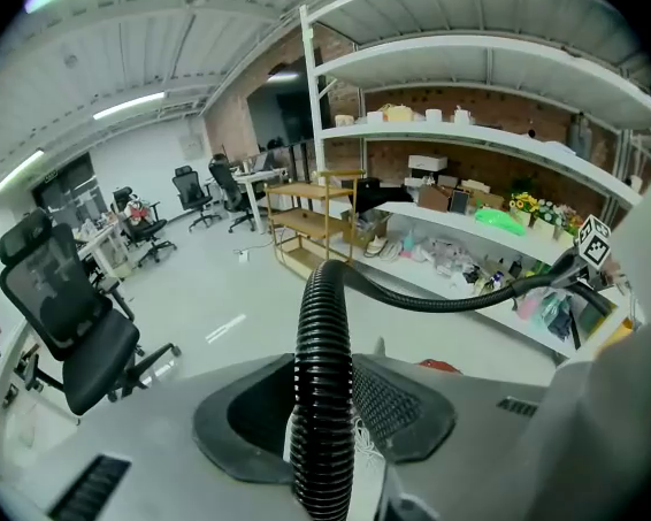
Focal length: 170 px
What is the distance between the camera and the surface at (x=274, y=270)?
about 59.0 inches
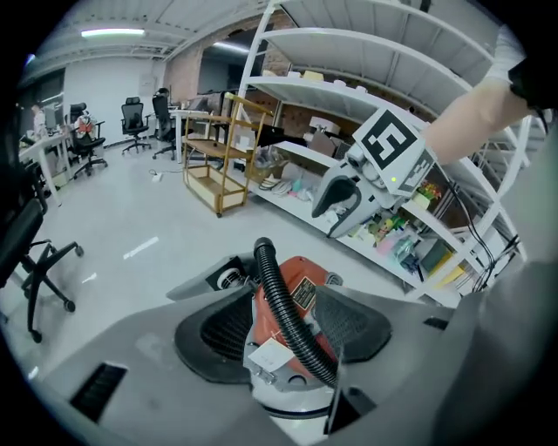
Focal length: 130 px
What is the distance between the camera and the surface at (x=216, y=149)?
about 34.2 inches
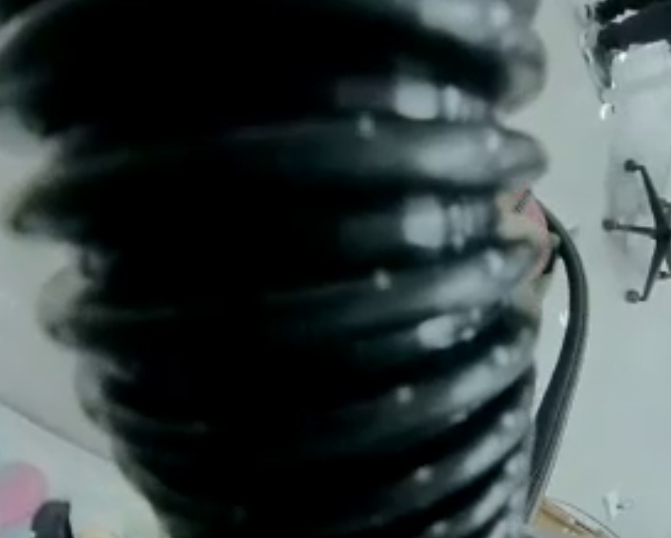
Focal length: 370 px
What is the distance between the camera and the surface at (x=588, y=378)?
about 49.8 inches
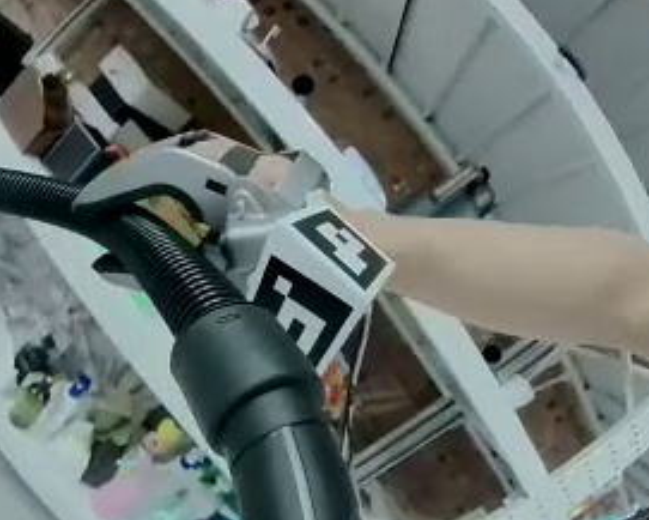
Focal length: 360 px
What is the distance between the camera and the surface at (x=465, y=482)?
about 44.9 inches
